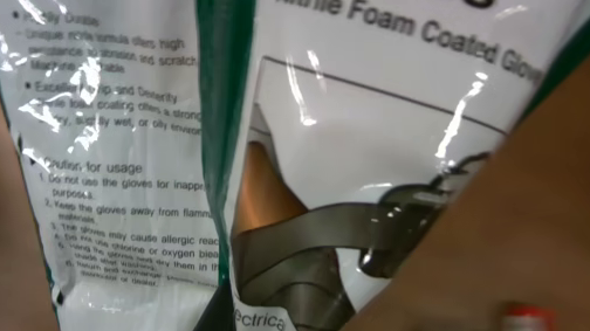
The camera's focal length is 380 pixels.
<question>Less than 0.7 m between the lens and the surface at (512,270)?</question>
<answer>Yes.</answer>
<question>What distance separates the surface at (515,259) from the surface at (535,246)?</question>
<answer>Approx. 0.022 m.</answer>
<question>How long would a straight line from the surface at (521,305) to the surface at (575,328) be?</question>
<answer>Approx. 0.047 m.</answer>
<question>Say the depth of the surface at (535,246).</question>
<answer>Approx. 0.338 m.</answer>
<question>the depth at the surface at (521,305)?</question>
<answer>Approx. 0.327 m.</answer>
